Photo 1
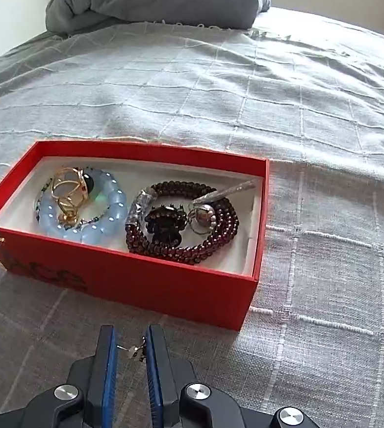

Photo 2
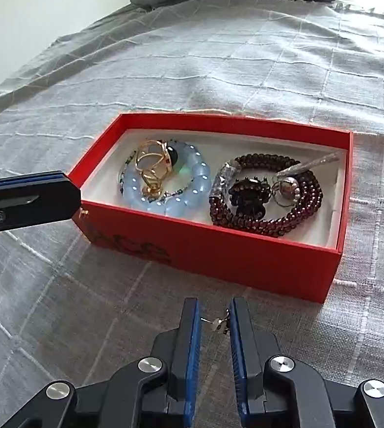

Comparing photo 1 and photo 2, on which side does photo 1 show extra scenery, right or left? right
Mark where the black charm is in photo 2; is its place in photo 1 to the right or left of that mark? left
